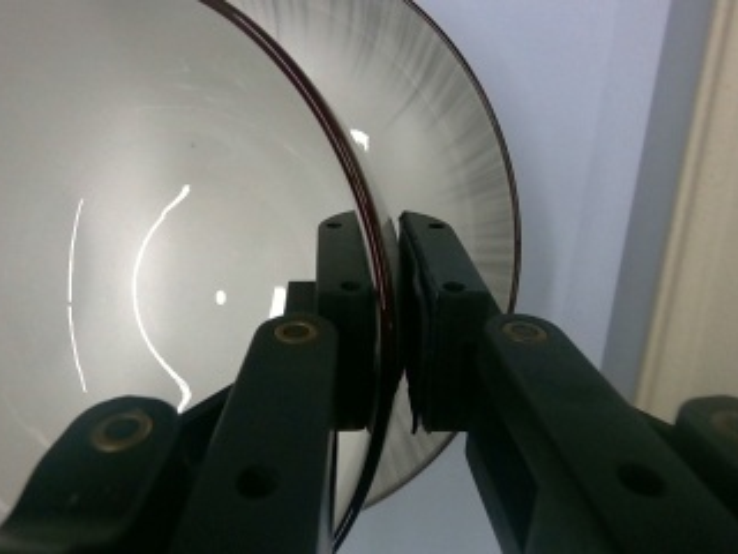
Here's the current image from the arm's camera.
Along the viewing direction, how far away is the point at x=552, y=88?
The point at x=552, y=88 sits about 158 millimeters away.
the camera and the point at x=125, y=125 less than 100 millimeters apart? True or false?
false
What's the camera's distance to the point at x=430, y=349?
Looks like 82 millimeters.
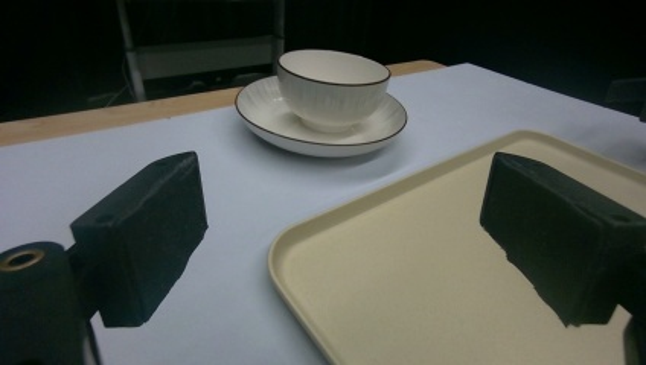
Along the viewing direction, how far away is the point at x=113, y=82?
The point at x=113, y=82 sits about 1549 millimeters away.
the camera and the point at x=34, y=125 less than 700 millimeters apart? True or false?
true
What's the camera's distance to the point at x=145, y=204?
Looks like 68 millimeters.
